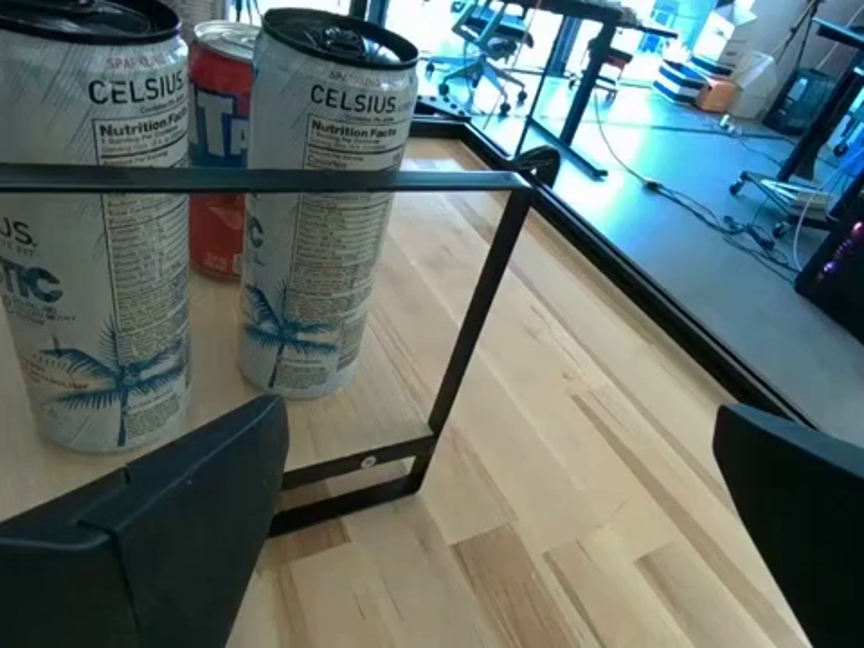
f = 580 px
**Pulled directly away from the camera, would the red can at column 224, row 38 lead the way ahead of the black-topped can at column 335, row 80?**
Yes

**Would packing the red can at column 224, row 38 away shrink the tally of items right of the gripper in the camera's view?**
No

